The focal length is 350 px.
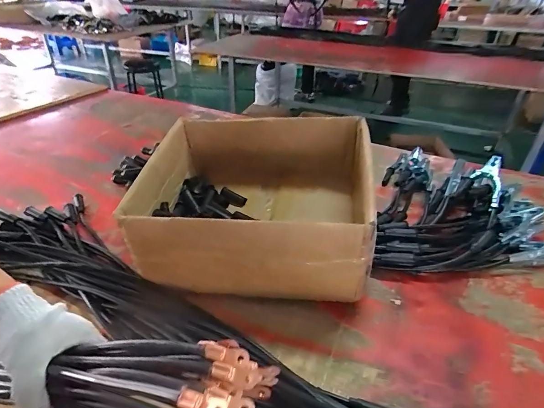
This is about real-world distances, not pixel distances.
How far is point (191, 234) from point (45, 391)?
256 millimetres

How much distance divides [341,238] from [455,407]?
0.268 m

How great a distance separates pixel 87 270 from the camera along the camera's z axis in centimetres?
61.9

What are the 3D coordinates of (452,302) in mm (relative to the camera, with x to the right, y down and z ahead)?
(321, 175, 633)

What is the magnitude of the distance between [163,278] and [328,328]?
287 millimetres

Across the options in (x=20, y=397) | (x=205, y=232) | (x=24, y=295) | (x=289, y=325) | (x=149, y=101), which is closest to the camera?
(x=20, y=397)

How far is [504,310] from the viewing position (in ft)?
2.013

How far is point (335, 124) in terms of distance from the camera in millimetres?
740

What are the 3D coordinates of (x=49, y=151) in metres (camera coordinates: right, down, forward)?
(-0.730, -0.174, 1.129)

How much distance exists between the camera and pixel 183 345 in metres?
0.291

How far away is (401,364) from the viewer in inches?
20.71

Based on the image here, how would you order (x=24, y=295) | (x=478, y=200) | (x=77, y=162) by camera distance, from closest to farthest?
(x=24, y=295) < (x=478, y=200) < (x=77, y=162)

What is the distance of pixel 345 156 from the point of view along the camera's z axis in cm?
77.2

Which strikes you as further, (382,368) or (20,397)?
(382,368)

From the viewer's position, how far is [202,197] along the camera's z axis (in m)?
0.742

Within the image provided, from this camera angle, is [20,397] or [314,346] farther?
[314,346]

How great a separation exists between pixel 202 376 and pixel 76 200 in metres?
0.710

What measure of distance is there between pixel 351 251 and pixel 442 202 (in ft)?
1.449

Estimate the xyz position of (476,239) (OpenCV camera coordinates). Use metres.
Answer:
(0.394, 0.067, 0.686)

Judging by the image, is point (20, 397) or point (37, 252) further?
point (37, 252)

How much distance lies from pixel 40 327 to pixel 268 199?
1.647 ft

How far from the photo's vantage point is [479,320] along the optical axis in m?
0.599

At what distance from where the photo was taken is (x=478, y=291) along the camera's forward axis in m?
0.648
